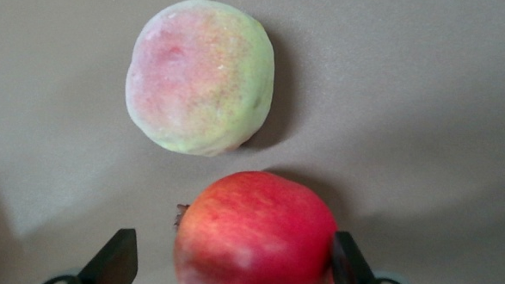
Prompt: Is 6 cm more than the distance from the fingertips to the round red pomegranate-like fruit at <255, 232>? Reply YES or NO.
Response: YES

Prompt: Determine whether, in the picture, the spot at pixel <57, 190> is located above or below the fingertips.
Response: In the picture, the spot at pixel <57, 190> is above the fingertips.

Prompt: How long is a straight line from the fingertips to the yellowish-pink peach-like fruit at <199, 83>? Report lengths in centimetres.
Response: Around 8 cm, I'd say.

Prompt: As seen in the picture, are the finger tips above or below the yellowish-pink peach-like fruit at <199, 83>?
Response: In the picture, the finger tips are below the yellowish-pink peach-like fruit at <199, 83>.

